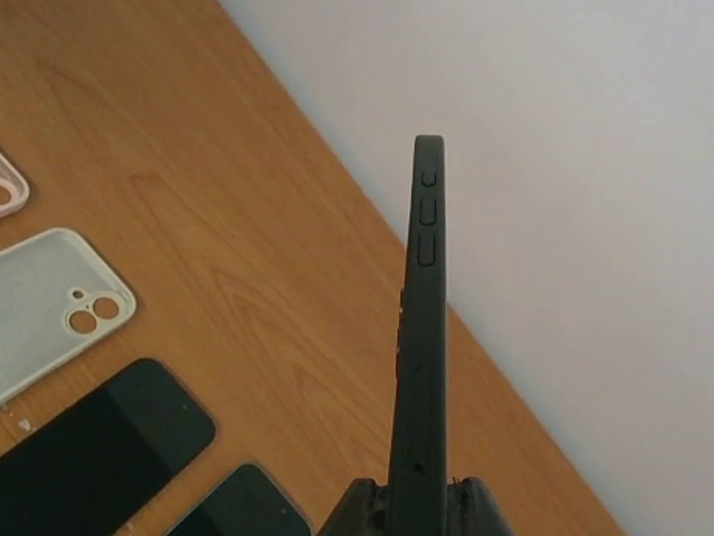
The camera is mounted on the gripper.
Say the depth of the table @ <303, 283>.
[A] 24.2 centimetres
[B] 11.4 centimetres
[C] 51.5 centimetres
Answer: C
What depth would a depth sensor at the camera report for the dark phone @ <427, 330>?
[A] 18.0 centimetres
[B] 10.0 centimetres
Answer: B
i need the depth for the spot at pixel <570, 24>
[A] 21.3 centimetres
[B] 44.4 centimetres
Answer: B
